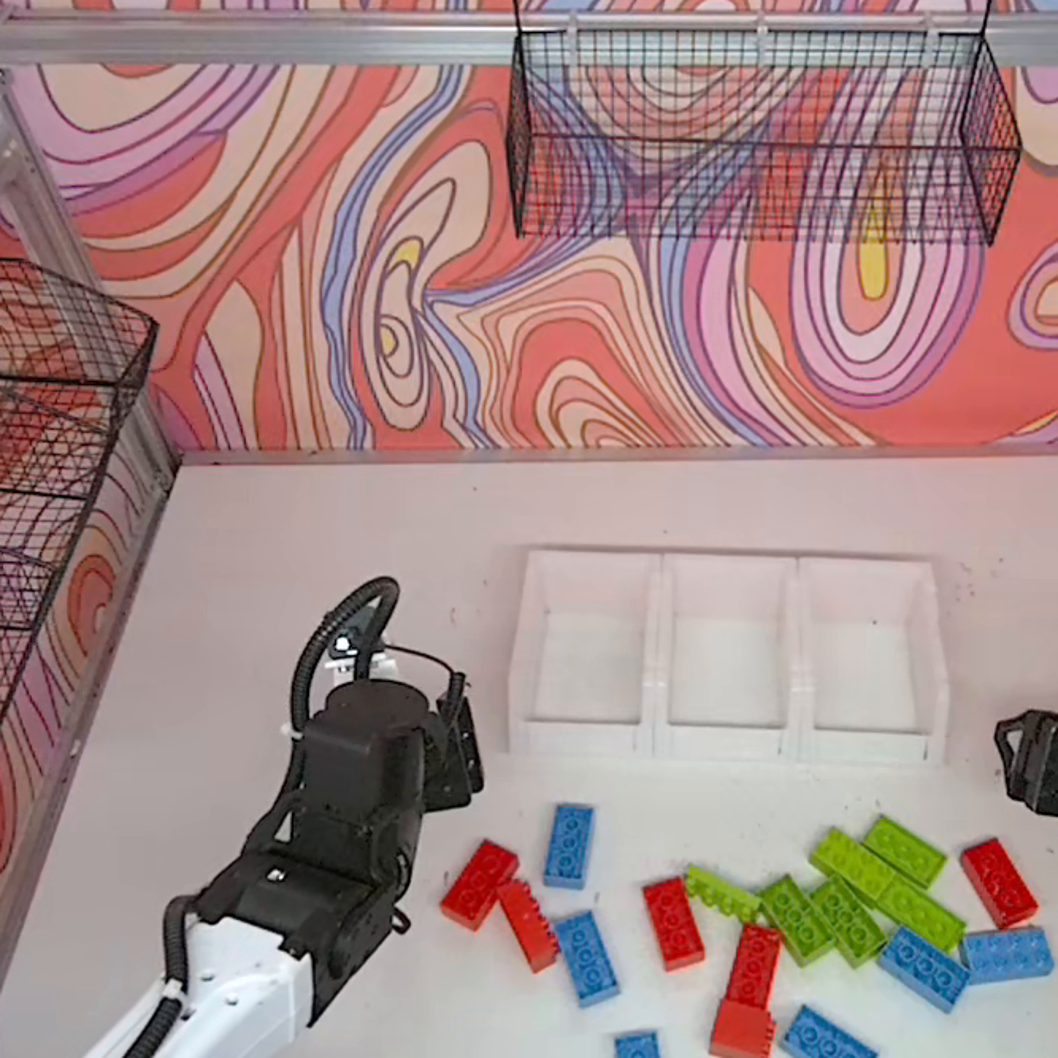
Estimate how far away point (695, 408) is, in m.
1.25
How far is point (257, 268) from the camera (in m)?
1.10
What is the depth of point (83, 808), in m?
0.98
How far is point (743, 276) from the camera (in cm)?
113.2
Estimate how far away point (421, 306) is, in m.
1.15
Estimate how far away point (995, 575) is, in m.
1.14
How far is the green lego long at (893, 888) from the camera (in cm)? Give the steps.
Edge pixels: (823, 836), (963, 940)
Actual size ~ 13.1 cm
Apparent size = sqrt((963 - 823)**2 + (940 - 836)**2) = 174 px
Focal length ~ 1160 px
Distance = focal length * actual size / apparent size = 1160 * 13.1 / 174 = 87.3 cm
